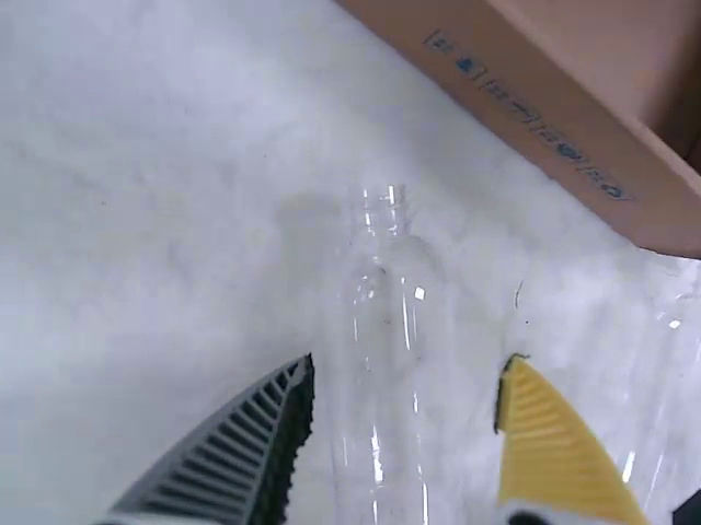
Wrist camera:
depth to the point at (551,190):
19.2 centimetres
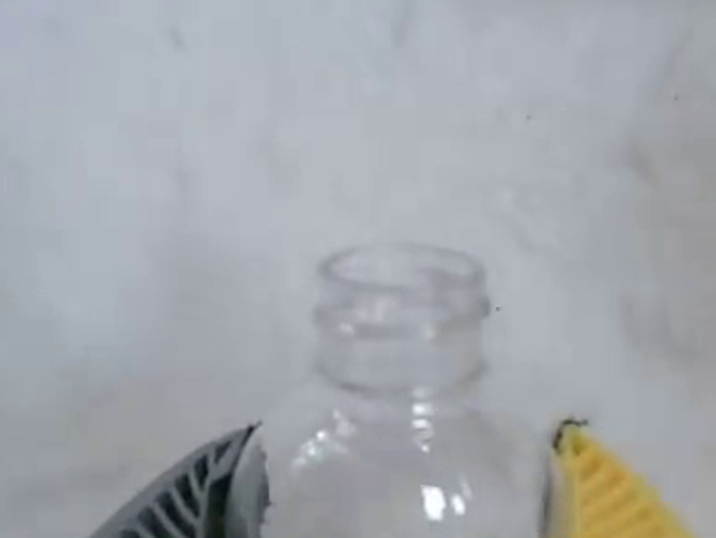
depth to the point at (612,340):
15.0 centimetres
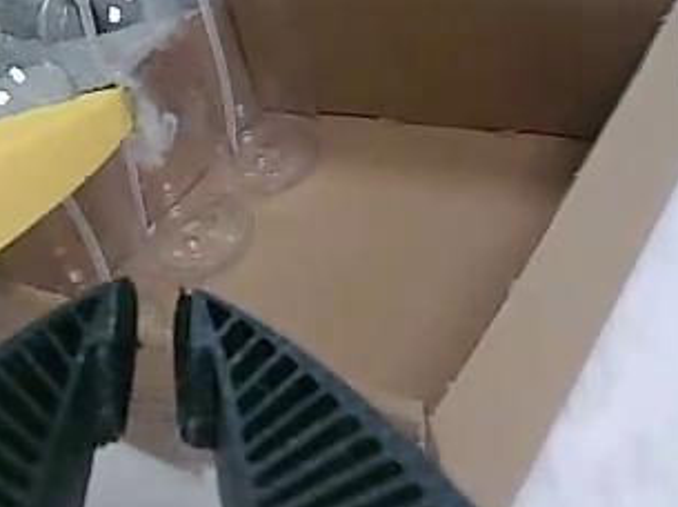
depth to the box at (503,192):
32.2 centimetres
